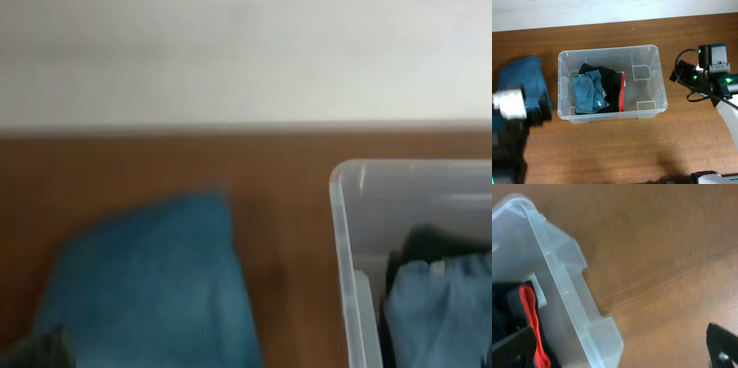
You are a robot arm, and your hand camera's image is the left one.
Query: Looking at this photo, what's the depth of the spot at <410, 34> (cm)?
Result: 52.3 cm
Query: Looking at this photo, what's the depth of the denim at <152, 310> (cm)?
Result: 36.5 cm
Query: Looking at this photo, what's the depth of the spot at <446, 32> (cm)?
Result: 51.6 cm
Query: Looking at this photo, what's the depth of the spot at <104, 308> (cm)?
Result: 37.1 cm
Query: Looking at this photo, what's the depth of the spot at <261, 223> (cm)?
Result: 50.9 cm
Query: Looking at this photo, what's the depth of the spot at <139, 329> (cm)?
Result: 35.3 cm
